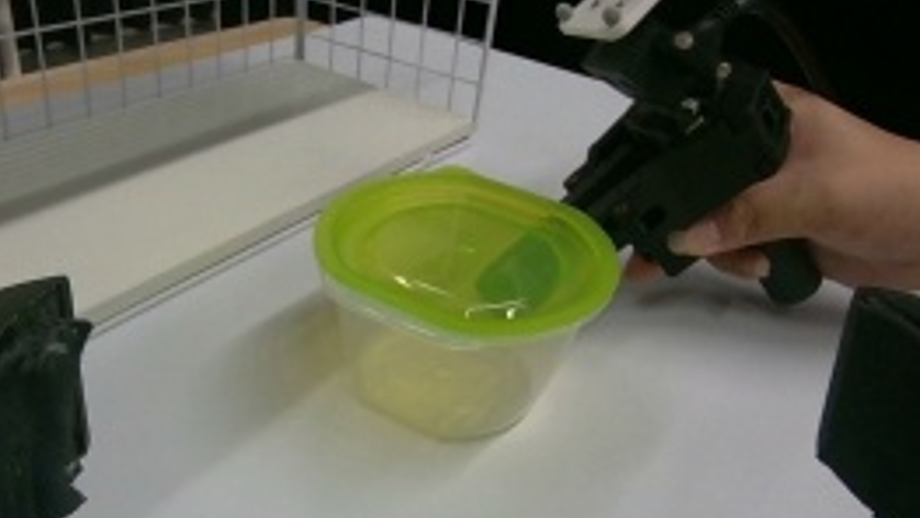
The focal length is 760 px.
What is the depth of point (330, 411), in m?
0.279
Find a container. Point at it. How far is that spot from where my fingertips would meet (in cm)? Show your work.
Where the fingertips would meet: at (446, 334), depth ~ 11.4 cm
Container: at (466, 267), depth ~ 30.2 cm
Ahead = object depth - fingertip depth = 30.2 - 11.4 = 18.8 cm
Right of the fingertips ~ 2.4 cm
Down from the fingertips ~ -1.4 cm
Distance = sqrt(ahead**2 + right**2 + down**2) = sqrt(18.8**2 + 2.4**2 + (-1.4)**2) = 19.0 cm
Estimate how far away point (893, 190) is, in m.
0.295
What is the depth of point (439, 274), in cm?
30.4
